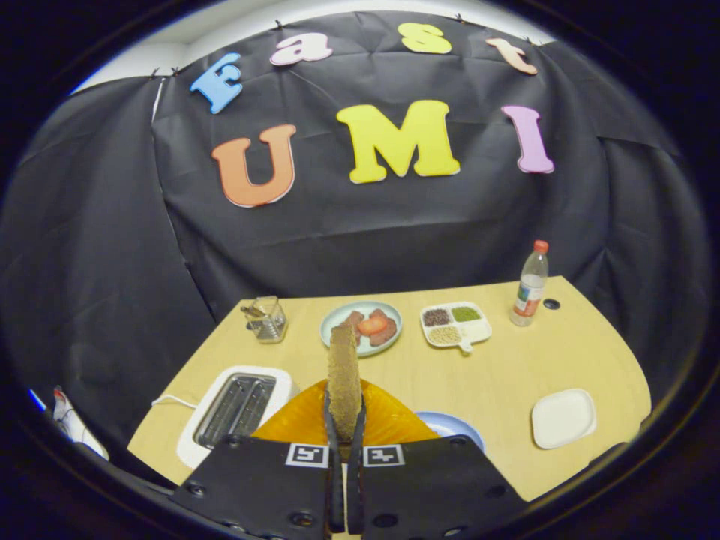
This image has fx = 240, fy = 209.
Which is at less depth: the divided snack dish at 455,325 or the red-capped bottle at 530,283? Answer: red-capped bottle
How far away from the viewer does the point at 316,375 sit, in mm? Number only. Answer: 445
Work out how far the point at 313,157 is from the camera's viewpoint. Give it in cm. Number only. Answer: 67.1
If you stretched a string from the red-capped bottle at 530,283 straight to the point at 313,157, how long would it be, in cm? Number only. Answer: 71.9
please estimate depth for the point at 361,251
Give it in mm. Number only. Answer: 788
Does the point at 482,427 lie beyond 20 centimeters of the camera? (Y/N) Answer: Y
